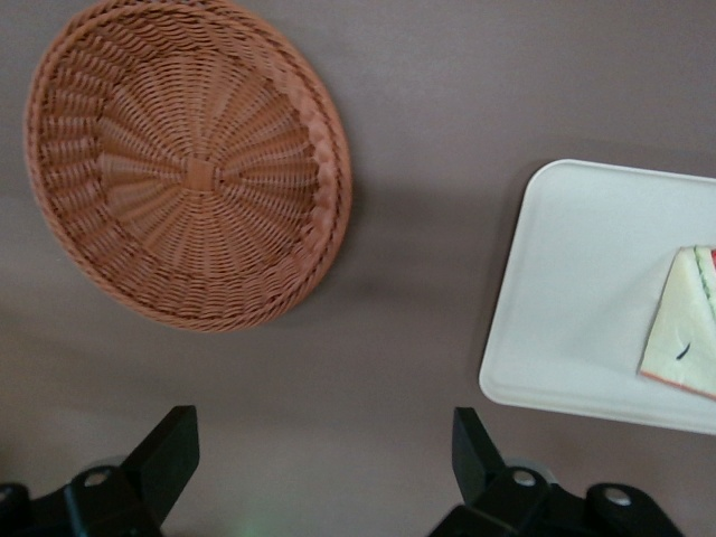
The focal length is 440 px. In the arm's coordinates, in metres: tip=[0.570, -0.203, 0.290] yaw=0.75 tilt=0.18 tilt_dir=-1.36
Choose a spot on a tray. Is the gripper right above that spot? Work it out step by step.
Tray: pixel (571, 303)
Where the gripper would land: (373, 237)
Offset right in the picture ≈ 0.203 m
Offset up in the picture ≈ -0.068 m
Picture right, in the arm's axes = (cos(yaw), sin(yaw)) = (cos(0.75), sin(0.75)) = (0.732, 0.682)
Picture up, in the arm's axes = (-sin(yaw), cos(yaw)) = (-0.682, 0.732)
Move = offset right × picture right + offset up × picture up = 0.203 × (0.732, 0.682) + (-0.068) × (-0.682, 0.732) = (0.195, 0.089) m
Target = tip + move = (0.570, -0.203) + (0.195, 0.089) = (0.765, -0.114) m
Distance to move = √(0.195² + 0.089²) = 0.214 m
Lined up (within 0.02 m)? 0.214 ≥ 0.02, so no
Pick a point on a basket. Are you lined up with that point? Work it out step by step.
Basket: pixel (185, 168)
Where the gripper would land: (373, 237)
Offset right in the picture ≈ -0.181 m
Offset up in the picture ≈ 0.069 m
Picture right, in the arm's axes = (cos(yaw), sin(yaw)) = (cos(0.75), sin(0.75)) = (0.732, 0.682)
Picture up, in the arm's axes = (-sin(yaw), cos(yaw)) = (-0.682, 0.732)
Move = offset right × picture right + offset up × picture up = -0.181 × (0.732, 0.682) + 0.069 × (-0.682, 0.732) = (-0.180, -0.073) m
Target = tip + move = (0.570, -0.203) + (-0.180, -0.073) = (0.390, -0.276) m
Distance to move = √((-0.180)² + (-0.073)²) = 0.194 m
Lined up (within 0.02 m)? 0.194 ≥ 0.02, so no
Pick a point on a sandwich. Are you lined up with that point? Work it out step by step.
Sandwich: pixel (682, 329)
Where the gripper would land: (373, 237)
Offset right in the picture ≈ 0.292 m
Offset up in the picture ≈ -0.077 m
Picture right, in the arm's axes = (cos(yaw), sin(yaw)) = (cos(0.75), sin(0.75)) = (0.732, 0.682)
Picture up, in the arm's axes = (-sin(yaw), cos(yaw)) = (-0.682, 0.732)
Move = offset right × picture right + offset up × picture up = 0.292 × (0.732, 0.682) + (-0.077) × (-0.682, 0.732) = (0.266, 0.143) m
Target = tip + move = (0.570, -0.203) + (0.266, 0.143) = (0.836, -0.060) m
Distance to move = √(0.266² + 0.143²) = 0.302 m
Lined up (within 0.02 m)? 0.302 ≥ 0.02, so no
